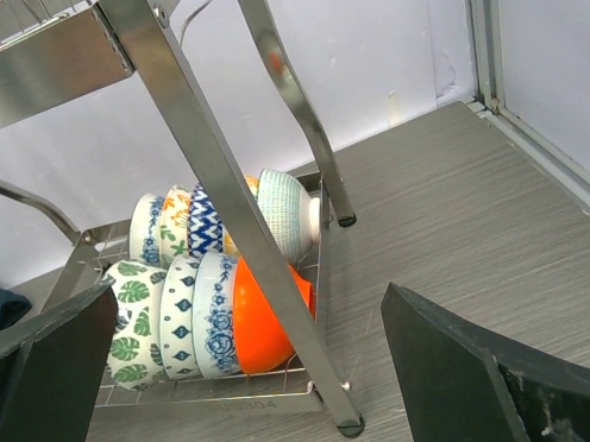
Find the distance between pixel 496,65 and the camera.
a) 39.4cm b) 67.8cm
-> b
In this picture, how far from the camera is pixel 327,26?
a) 122.2cm b) 62.8cm
-> b
Work out which of pixel 46,405 and pixel 332,239 is closer to the camera.
a) pixel 332,239 b) pixel 46,405
-> b
Which has the lower depth value, pixel 43,79 or pixel 234,370?
a) pixel 234,370 b) pixel 43,79
-> b
please estimate depth for pixel 377,160
a) 30.4cm b) 65.9cm c) 97.0cm d) 44.7cm
-> b
How far are pixel 377,160 and pixel 332,239 from each other?
a) 2.7cm b) 15.1cm c) 4.8cm d) 8.5cm
-> b
